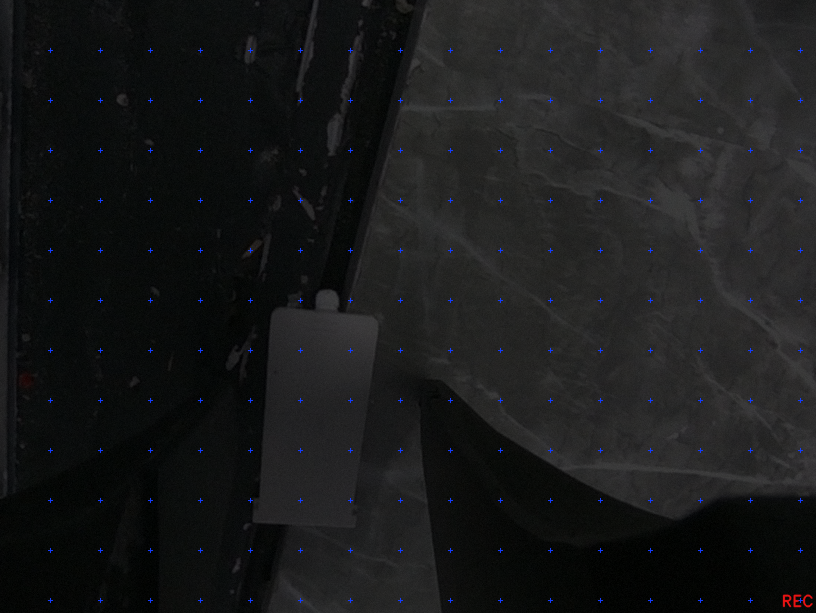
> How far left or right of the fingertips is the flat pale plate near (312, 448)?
0.3 centimetres left
